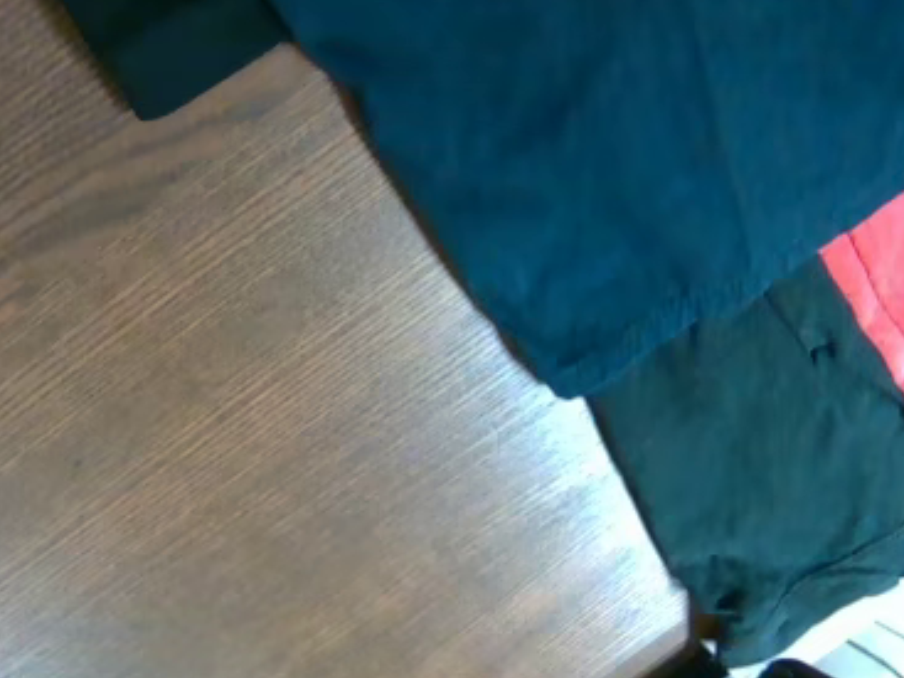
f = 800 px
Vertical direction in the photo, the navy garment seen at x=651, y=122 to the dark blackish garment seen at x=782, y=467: down.
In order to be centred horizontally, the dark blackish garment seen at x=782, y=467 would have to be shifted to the left.
